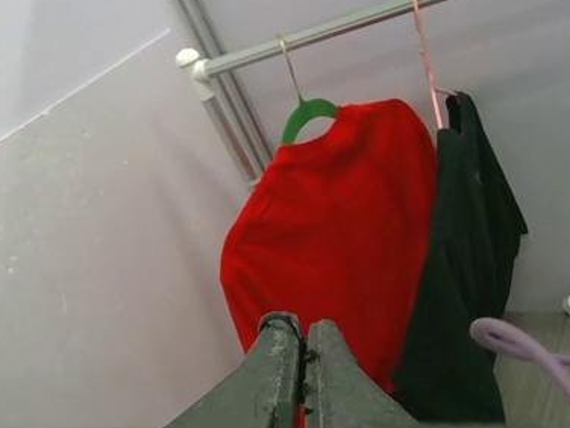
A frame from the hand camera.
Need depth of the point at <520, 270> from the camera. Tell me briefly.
100.0 cm, roughly.

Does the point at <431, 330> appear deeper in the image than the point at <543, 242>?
No.

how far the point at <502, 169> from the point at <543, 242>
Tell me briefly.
About 13.4 cm.

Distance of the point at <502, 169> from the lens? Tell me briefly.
About 92.0 cm from the camera.

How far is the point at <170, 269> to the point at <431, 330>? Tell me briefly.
About 46.2 cm.

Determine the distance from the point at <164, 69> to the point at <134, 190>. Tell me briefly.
roughly 19.0 cm

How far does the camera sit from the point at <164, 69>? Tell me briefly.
Around 96.4 cm.

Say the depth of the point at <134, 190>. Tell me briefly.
About 90.2 cm from the camera.

